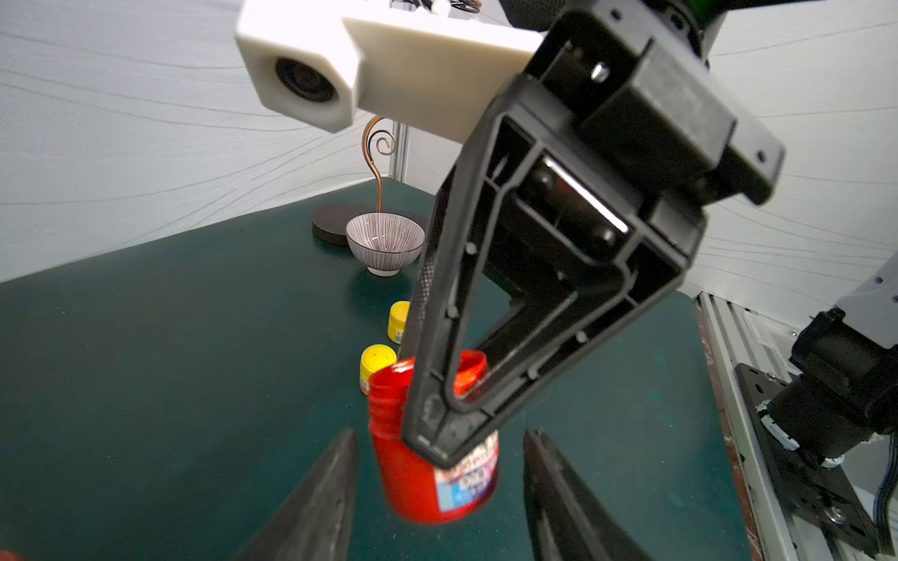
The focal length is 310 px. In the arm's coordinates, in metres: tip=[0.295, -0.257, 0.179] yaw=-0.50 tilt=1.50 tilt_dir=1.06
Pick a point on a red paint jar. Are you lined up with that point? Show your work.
Red paint jar: pixel (422, 476)
Where the gripper would land if lowered straight down: (445, 449)
Error right in the image: about -0.007 m
Error up in the image: about -0.010 m
Image right, in the arm's axes = (cos(yaw), sin(yaw)) = (cos(-0.50), sin(-0.50)) = (0.878, -0.479)
Image up, in the arm's axes = (-sin(yaw), cos(yaw)) = (0.479, 0.878)
Move = error right * image right + error up * image up = -0.007 * (0.878, -0.479) + (-0.010) * (0.479, 0.878) = (-0.011, -0.005) m
Target = tip + move = (0.295, -0.257) + (-0.011, -0.005) = (0.284, -0.262) m
Distance to move = sqrt((-0.011)^2 + (-0.005)^2) = 0.012 m
Lined up (within 0.02 m)? 0.012 < 0.02, so yes
